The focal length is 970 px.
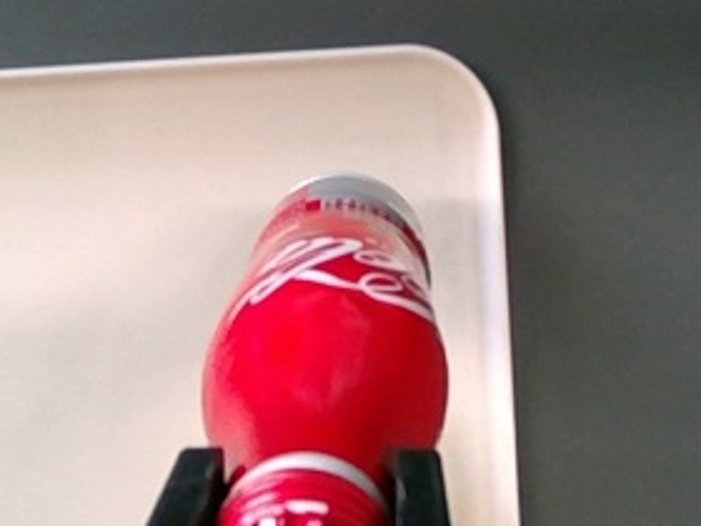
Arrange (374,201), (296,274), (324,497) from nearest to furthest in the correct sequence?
1. (324,497)
2. (296,274)
3. (374,201)

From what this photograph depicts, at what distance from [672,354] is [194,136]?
205 mm

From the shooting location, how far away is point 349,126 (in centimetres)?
37.3

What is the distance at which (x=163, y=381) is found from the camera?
386 mm

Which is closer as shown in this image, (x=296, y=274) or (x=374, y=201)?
(x=296, y=274)

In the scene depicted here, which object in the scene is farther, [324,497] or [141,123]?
[141,123]

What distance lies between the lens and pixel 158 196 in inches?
14.90

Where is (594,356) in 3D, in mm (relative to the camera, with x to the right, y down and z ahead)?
(95, 36, 382)

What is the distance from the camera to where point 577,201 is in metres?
0.38

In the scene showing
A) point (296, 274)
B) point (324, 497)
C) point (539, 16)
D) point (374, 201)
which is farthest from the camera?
point (539, 16)

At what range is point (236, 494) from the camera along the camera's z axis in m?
0.14

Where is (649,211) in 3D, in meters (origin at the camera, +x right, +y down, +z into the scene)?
(0.117, -0.020, 0.375)

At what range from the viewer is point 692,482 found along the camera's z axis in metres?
0.39

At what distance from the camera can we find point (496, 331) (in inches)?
14.90

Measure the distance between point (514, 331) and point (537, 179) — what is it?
60 millimetres

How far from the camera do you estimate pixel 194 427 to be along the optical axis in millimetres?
388

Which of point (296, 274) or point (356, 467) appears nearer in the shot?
point (356, 467)

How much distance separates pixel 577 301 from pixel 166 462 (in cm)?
17.3

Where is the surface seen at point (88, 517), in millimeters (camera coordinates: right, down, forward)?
(-104, 100, 393)

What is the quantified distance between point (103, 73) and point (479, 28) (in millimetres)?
148

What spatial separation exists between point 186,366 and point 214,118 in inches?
3.86

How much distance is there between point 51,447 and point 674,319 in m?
0.25

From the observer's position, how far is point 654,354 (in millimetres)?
381
